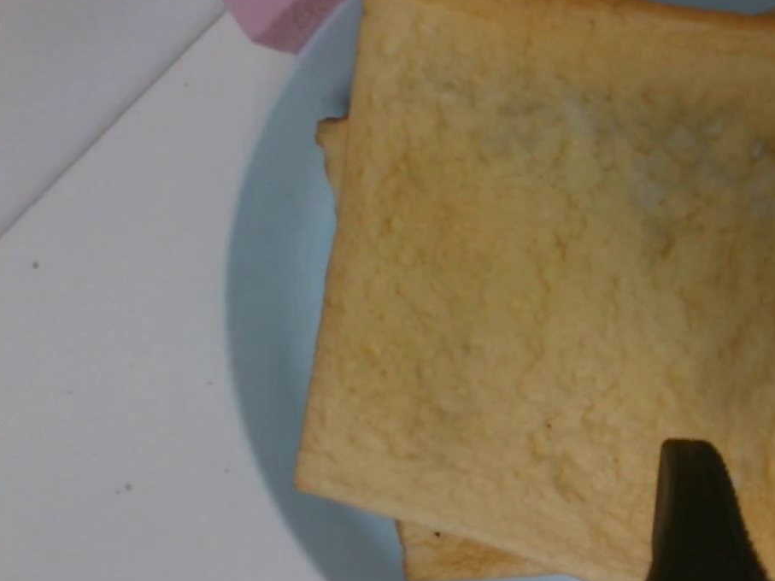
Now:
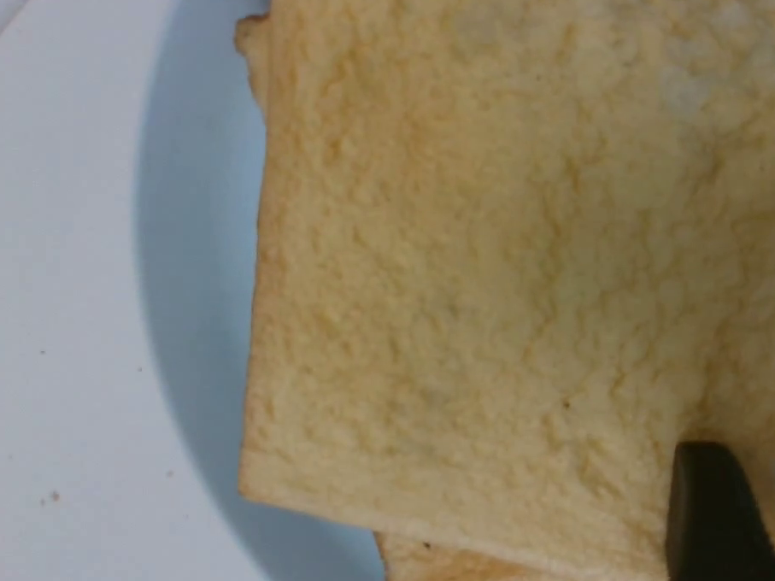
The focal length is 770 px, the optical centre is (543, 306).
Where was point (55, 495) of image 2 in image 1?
[139, 491]
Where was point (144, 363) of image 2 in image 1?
[221, 383]
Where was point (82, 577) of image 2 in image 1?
[156, 561]
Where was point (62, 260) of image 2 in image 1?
[162, 298]
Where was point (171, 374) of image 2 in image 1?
[247, 390]
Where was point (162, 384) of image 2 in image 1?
[239, 397]
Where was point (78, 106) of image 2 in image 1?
[183, 178]
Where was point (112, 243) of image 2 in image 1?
[202, 286]
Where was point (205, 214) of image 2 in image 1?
[280, 266]
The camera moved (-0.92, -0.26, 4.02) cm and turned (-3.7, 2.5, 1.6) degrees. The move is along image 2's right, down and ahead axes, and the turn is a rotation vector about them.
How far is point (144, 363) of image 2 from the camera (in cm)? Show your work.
Match in image 1: (221, 383)
Lens distortion: small
With the camera's turn undone = (221, 383) rotated by (3.7, -2.5, -1.6) degrees = (184, 344)
Parallax in x = 184 − 144 = 40 px
Pixels from centre = 184 − 543 = -359 px
Depth = (focal length × move right − pixels from centre × move ahead) ÷ parallax = (770 × (-0.92) − (-359) × 4.02) ÷ 40 = (-708.4 − (-1443.18)) ÷ 40 = 734.78 ÷ 40 = 18.4 cm
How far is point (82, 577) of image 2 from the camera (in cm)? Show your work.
Match in image 1: (156, 561)
Lens distortion: small
With the camera's turn undone = (156, 561) rotated by (3.7, -2.5, -1.6) degrees = (128, 523)
Parallax in y = 523 − 577 = -54 px
Pixels from centre = 523 − 306 = 217 px
Depth = (focal length × move down − pixels from centre × move ahead) ÷ parallax = (770 × (-0.26) − 217 × 4.02) ÷ (-54) = (-200.2 − 872.34) ÷ (-54) = -1072.54 ÷ (-54) = 19.9 cm
